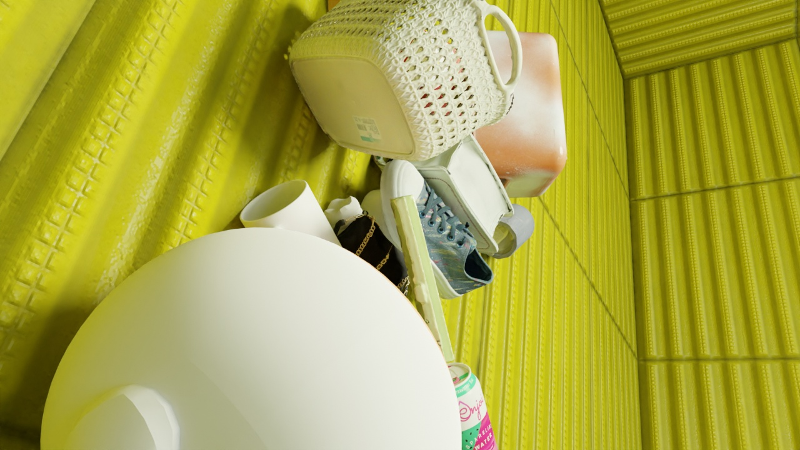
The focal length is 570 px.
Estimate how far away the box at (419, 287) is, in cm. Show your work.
Endpoints: (405, 196), (447, 362)
Real span ~ 17.9 cm
Span in the image = sqrt((447 - 405)**2 + (362 - 196)**2) = 171 px
Depth = focal length * real span / span in the image = 570 * 17.9 / 171 = 59.7 cm
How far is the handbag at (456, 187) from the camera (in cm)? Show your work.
Endpoints: (432, 157), (502, 250)
Real span ~ 16.8 cm
Span in the image = sqrt((502 - 432)**2 + (250 - 157)**2) = 116 px
Depth = focal length * real span / span in the image = 570 * 16.8 / 116 = 82.6 cm
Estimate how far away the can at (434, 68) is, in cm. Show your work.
Endpoints: (426, 28), (426, 98)
Real span ~ 10.9 cm
Span in the image = 98 - 28 = 70 px
Depth = focal length * real span / span in the image = 570 * 10.9 / 70 = 88.8 cm
